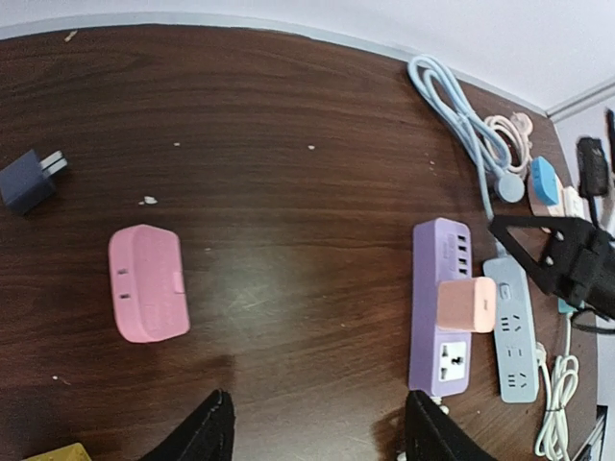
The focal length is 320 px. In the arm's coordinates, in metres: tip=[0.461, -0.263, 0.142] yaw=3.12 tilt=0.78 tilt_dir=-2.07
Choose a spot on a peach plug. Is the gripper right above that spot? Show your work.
Peach plug: at (466, 304)
Where the gripper would land: (239, 358)
Gap right in the image: about 0.154 m
Gap up in the image: about 0.037 m
Image right, in the arm's axes = (cos(yaw), sin(yaw)) = (cos(3.12), sin(3.12)) = (-1.000, 0.022)
Image up, in the arm's axes = (-sin(yaw), cos(yaw)) = (-0.022, -1.000)
Move = gap right * image right + gap up * image up = 0.154 * (-1.000, 0.022) + 0.037 * (-0.022, -1.000) = (-0.155, -0.034) m
Goal = tip + move = (0.461, -0.263) + (-0.155, -0.034) = (0.306, -0.297) m
Distance to move = sqrt((-0.155)^2 + (-0.034)^2) = 0.159 m
Lined up (within 0.02 m)? 0.159 >= 0.02, so no
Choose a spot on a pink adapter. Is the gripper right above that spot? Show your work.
Pink adapter: at (147, 282)
Where the gripper would land: (239, 358)
Gap right in the image: about -0.061 m
Gap up in the image: about 0.044 m
Image right, in the arm's axes = (cos(yaw), sin(yaw)) = (cos(3.12), sin(3.12)) = (-1.000, 0.022)
Image up, in the arm's axes = (-sin(yaw), cos(yaw)) = (-0.022, -1.000)
Move = gap right * image right + gap up * image up = -0.061 * (-1.000, 0.022) + 0.044 * (-0.022, -1.000) = (0.060, -0.045) m
Goal = tip + move = (0.461, -0.263) + (0.060, -0.045) = (0.521, -0.308) m
Distance to move = sqrt(0.060^2 + (-0.045)^2) = 0.075 m
Lined up (within 0.02 m)? 0.075 >= 0.02, so no
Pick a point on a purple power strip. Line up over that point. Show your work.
Purple power strip: at (430, 270)
Where the gripper would land: (239, 358)
Gap right in the image: about 0.156 m
Gap up in the image: about 0.070 m
Image right, in the arm's axes = (cos(yaw), sin(yaw)) = (cos(3.12), sin(3.12)) = (-1.000, 0.022)
Image up, in the arm's axes = (-sin(yaw), cos(yaw)) = (-0.022, -1.000)
Move = gap right * image right + gap up * image up = 0.156 * (-1.000, 0.022) + 0.070 * (-0.022, -1.000) = (-0.158, -0.067) m
Goal = tip + move = (0.461, -0.263) + (-0.158, -0.067) = (0.303, -0.330) m
Distance to move = sqrt((-0.158)^2 + (-0.067)^2) = 0.172 m
Lined up already (within 0.02 m)? 0.172 >= 0.02, so no
